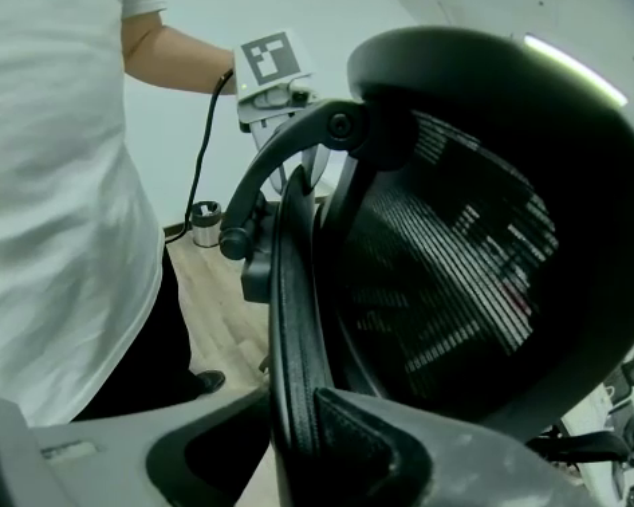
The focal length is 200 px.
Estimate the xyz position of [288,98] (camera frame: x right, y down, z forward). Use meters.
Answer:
(-0.030, -0.194, 0.225)

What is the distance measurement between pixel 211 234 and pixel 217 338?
0.935 m

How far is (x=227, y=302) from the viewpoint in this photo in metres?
1.264

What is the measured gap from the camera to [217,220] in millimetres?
1607

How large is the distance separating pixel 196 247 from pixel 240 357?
106.4cm

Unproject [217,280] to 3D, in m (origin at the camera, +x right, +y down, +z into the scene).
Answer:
(-0.735, 0.191, 1.378)

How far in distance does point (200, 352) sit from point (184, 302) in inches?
15.19

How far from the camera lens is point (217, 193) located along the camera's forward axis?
1762 millimetres

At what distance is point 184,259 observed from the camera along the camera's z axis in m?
1.436

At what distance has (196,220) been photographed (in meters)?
1.538

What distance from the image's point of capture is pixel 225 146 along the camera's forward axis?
1.563 metres

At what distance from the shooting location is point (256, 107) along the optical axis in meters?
0.226

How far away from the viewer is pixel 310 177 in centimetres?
27.3

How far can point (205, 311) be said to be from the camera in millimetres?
1159

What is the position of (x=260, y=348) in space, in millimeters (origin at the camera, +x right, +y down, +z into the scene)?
(-337, 569, 1099)
